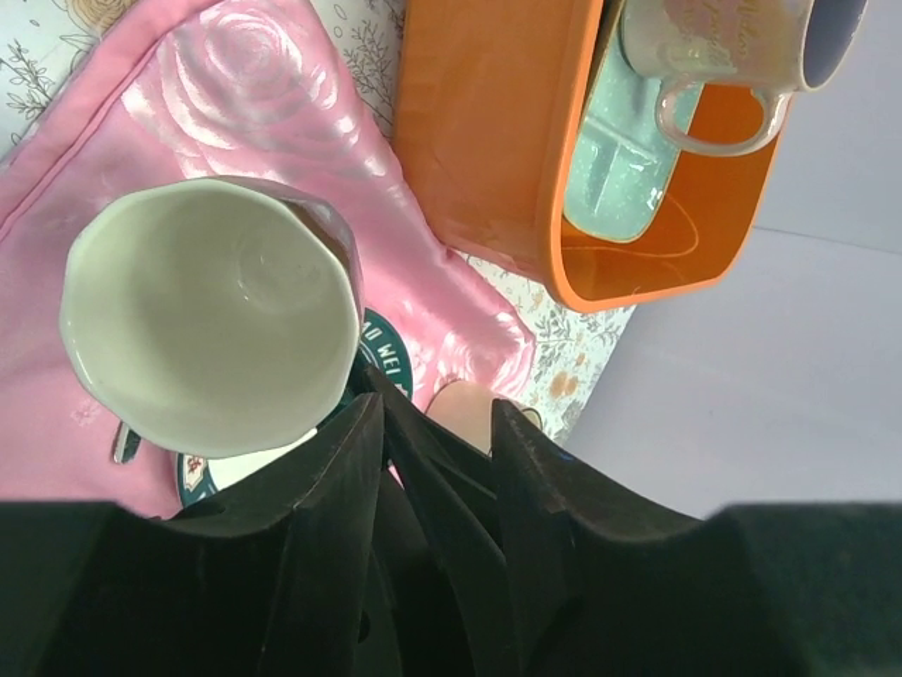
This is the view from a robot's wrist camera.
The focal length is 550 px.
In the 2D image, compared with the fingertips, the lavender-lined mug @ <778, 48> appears higher.
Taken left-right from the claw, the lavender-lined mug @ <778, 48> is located 18.5 cm right.
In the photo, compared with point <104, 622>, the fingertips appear higher.
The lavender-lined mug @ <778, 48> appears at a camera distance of 29.8 cm.
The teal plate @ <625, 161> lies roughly 33.7 cm from the fingertips.
